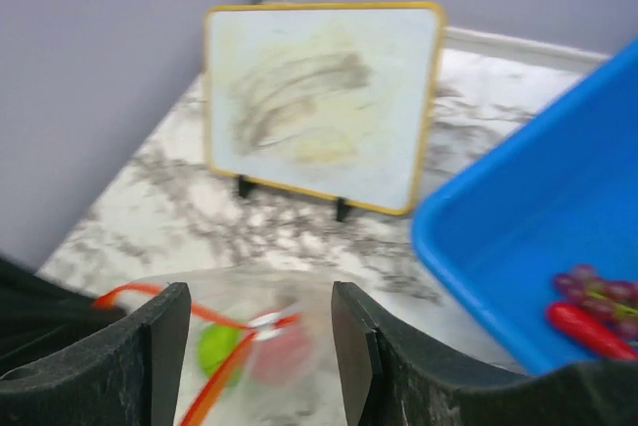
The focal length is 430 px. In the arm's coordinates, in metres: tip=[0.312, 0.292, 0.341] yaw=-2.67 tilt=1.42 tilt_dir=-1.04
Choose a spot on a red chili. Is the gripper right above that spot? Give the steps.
Red chili: pixel (567, 317)
Going straight down, the gripper lands at: (392, 413)
Gap right in the image ~ 0.163 m
Gap up in the image ~ 0.062 m
Image right, in the arm's axes = (cos(yaw), sin(yaw)) = (cos(-2.67), sin(-2.67)) = (-0.891, -0.454)
Image up, in the arm's axes = (-sin(yaw), cos(yaw)) = (0.454, -0.891)
Move = gap right * image right + gap up * image up = 0.163 * (-0.891, -0.454) + 0.062 * (0.454, -0.891) = (-0.117, -0.129) m
Goal = tip + move = (0.312, 0.292) + (-0.117, -0.129) = (0.195, 0.163) m
Distance to move = sqrt((-0.117)**2 + (-0.129)**2) = 0.174 m
Lined up (within 0.02 m)? 0.174 >= 0.02, so no
